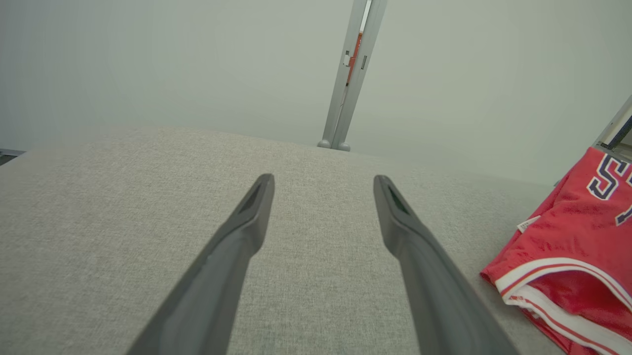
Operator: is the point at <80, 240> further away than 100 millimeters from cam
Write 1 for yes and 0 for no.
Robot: 1
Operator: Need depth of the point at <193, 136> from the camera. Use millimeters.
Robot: Maybe 374 millimeters.
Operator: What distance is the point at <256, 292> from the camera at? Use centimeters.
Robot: Maybe 18.1 centimeters.
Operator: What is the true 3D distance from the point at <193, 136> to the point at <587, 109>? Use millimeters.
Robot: Somewhere around 1194 millimeters.
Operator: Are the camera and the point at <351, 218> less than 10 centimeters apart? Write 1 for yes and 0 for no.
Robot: 0
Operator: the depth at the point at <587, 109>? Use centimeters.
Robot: 77.7 centimeters.
